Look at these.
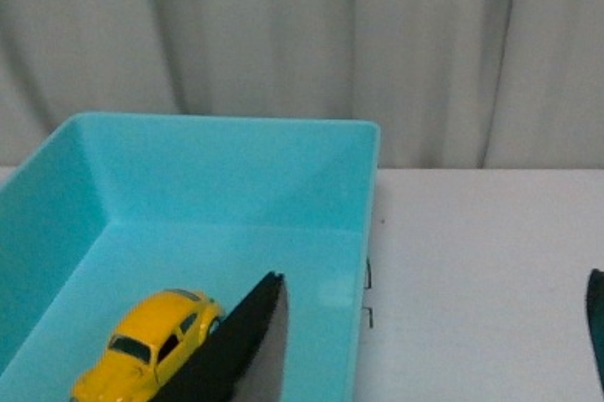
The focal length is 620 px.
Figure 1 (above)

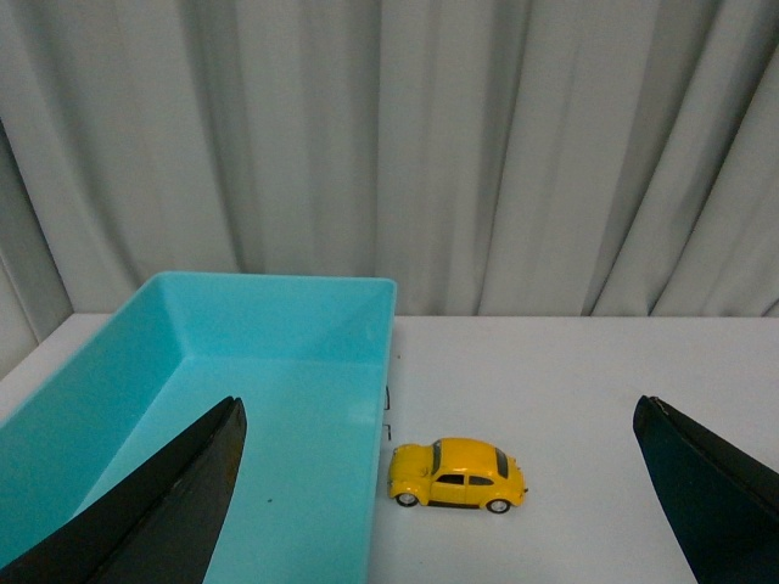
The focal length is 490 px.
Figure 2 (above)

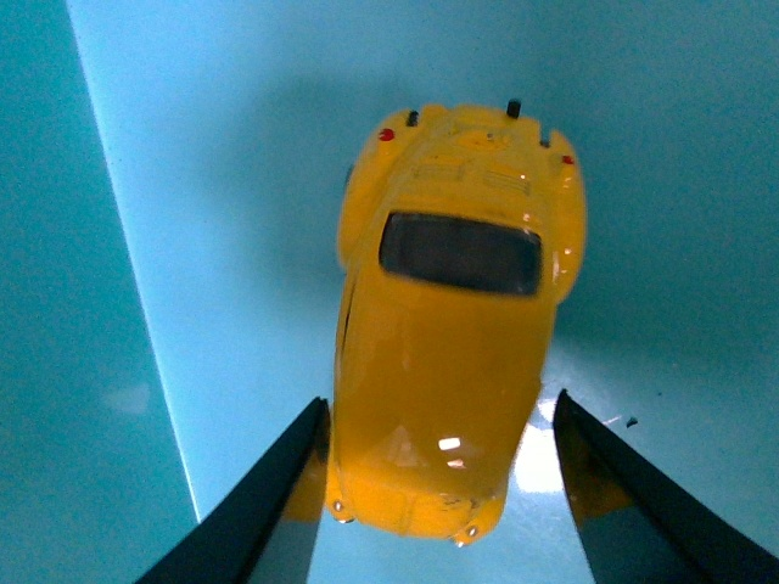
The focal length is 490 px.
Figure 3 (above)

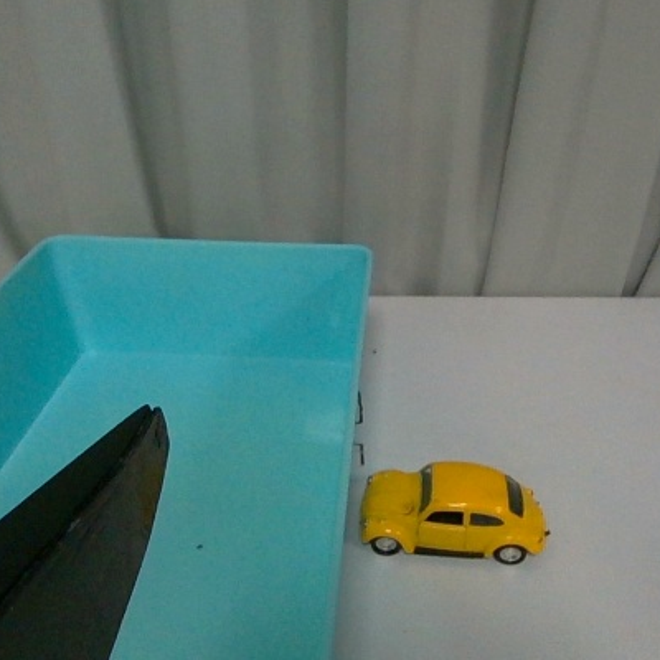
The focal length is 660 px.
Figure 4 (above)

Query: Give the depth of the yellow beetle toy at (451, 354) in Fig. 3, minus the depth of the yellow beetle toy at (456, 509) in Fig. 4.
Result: -278 millimeters
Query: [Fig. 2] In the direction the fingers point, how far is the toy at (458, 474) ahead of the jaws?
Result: Around 169 millimeters
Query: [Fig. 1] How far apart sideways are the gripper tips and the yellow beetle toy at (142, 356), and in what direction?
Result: 141 millimeters to the left
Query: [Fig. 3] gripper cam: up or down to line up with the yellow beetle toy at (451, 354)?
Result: Up
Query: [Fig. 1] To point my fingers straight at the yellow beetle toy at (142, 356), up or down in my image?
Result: Down
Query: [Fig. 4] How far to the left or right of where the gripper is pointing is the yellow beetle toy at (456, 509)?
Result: 43 millimeters to the right
